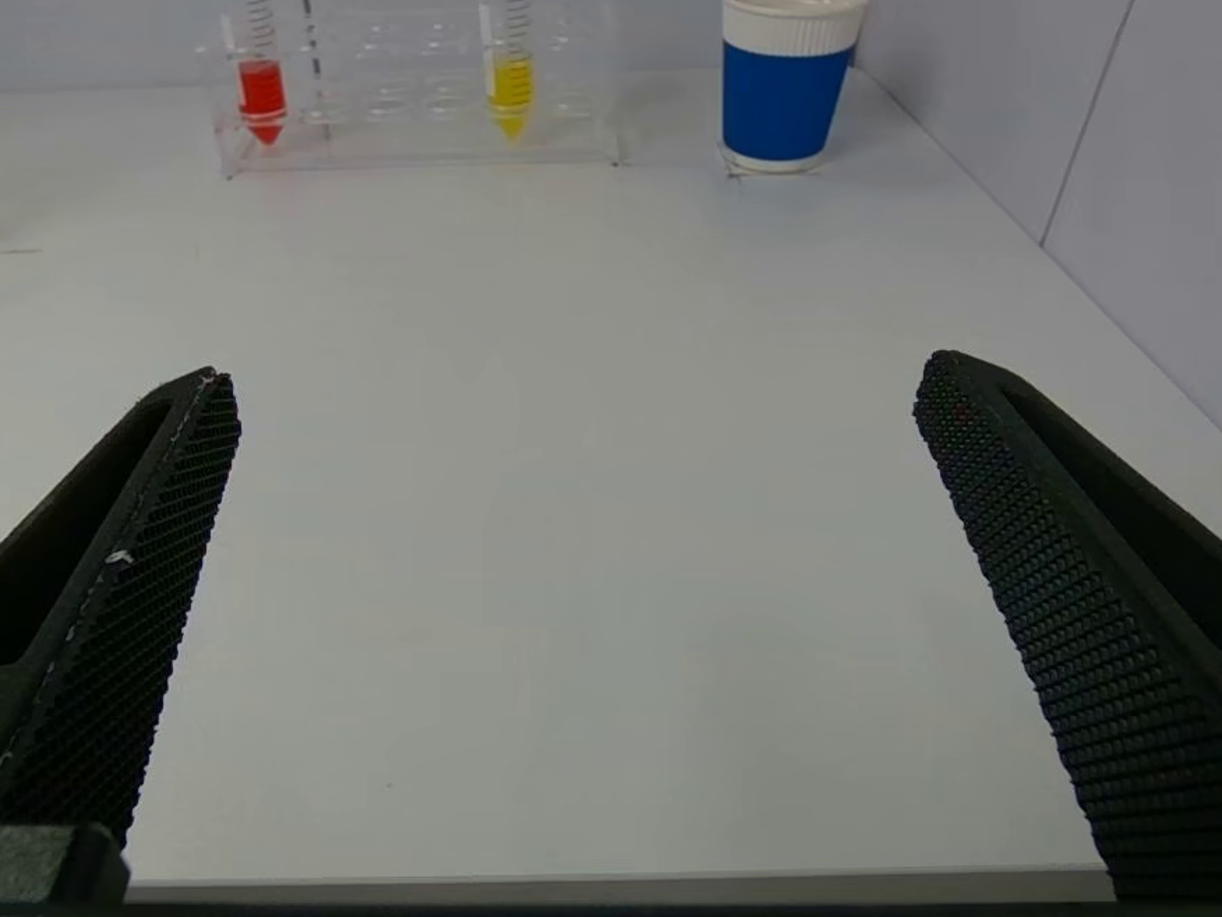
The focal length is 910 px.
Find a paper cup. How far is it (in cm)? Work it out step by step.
Position in the image: (795, 14)
Edge pixels: (723, 73), (844, 73)
Apparent span = 844 − 723 = 121 px
True span ≈ 6.3 cm
Depth = focal length × true span ÷ apparent span = 910 × 6.3 ÷ 121 = 47.4 cm
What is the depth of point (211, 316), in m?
0.416
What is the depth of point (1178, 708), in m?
0.074
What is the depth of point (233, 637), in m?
0.269
